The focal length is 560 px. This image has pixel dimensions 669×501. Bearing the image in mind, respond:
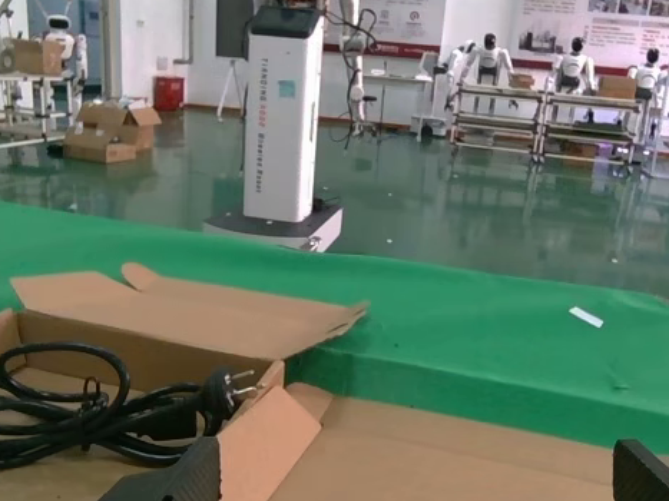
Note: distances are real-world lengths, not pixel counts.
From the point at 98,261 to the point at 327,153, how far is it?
482.6cm

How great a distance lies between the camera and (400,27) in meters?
6.240

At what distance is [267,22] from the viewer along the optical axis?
7.976 ft

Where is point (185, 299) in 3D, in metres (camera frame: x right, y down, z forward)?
(-0.166, 0.055, 0.646)

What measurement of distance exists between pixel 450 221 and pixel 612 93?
9.987 ft

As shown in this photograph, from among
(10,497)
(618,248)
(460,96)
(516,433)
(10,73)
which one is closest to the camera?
(10,497)

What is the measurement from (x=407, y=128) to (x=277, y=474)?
6362mm

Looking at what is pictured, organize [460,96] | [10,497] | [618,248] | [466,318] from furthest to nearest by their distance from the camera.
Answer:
1. [460,96]
2. [618,248]
3. [466,318]
4. [10,497]

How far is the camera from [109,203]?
12.325ft

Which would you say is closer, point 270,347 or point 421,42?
point 270,347

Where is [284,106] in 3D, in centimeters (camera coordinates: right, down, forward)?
(-22.2, -64.4, 250.0)

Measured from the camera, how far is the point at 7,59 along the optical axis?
4699 mm

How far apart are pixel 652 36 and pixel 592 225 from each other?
3263 millimetres

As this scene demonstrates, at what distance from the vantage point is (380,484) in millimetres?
381

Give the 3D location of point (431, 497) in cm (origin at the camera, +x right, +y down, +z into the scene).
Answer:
(6.4, 16.2, 37.3)

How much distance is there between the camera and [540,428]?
0.463m

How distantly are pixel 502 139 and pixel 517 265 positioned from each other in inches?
129.62

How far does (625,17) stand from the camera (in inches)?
224.31

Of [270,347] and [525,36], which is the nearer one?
[270,347]

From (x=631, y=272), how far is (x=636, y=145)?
3.103 m

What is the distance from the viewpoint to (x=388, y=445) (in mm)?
426

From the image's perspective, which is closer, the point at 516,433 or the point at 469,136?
the point at 516,433

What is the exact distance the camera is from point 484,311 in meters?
0.655
